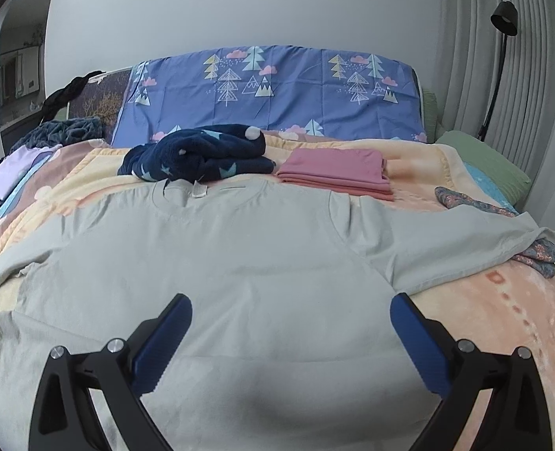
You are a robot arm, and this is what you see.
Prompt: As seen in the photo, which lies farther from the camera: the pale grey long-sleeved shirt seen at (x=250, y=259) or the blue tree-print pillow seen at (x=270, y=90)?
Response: blue tree-print pillow

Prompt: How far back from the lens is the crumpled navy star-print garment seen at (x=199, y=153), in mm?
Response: 371

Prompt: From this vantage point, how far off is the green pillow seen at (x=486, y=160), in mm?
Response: 637

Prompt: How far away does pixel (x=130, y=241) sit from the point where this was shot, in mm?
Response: 260

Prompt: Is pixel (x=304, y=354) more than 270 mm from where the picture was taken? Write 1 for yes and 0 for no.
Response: 0

